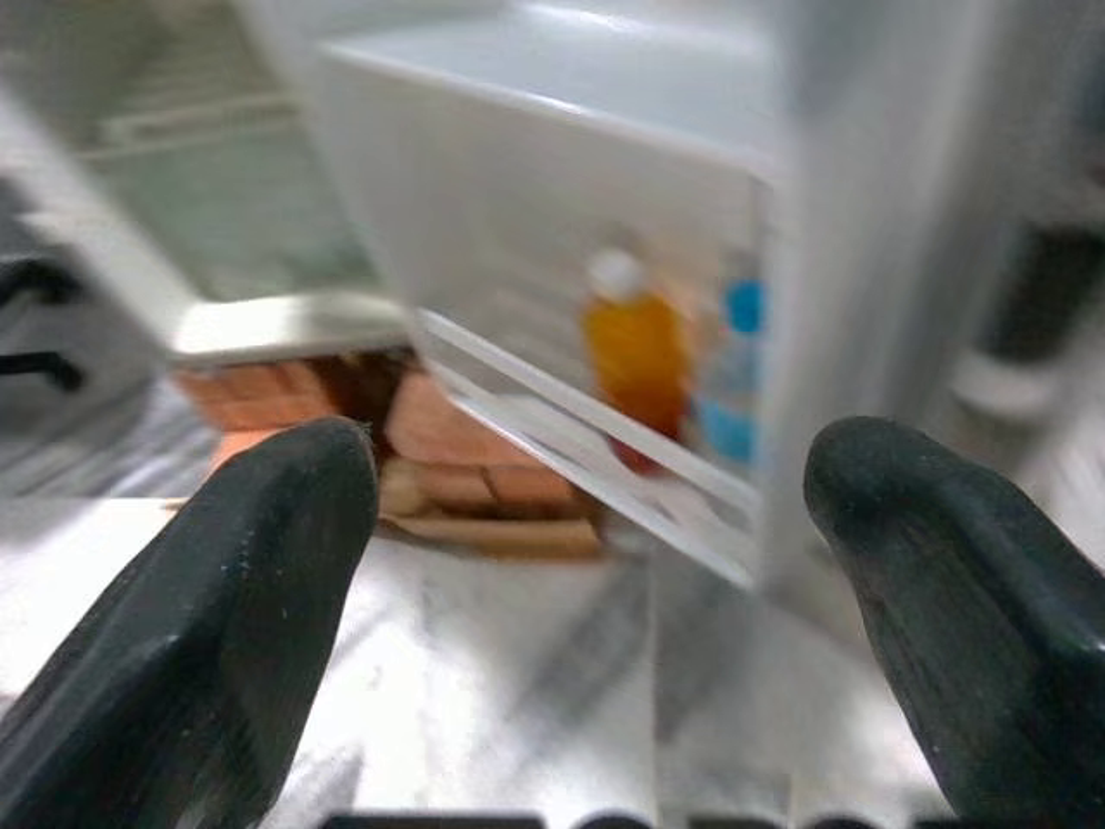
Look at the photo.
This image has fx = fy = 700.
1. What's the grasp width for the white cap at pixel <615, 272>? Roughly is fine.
4 cm.
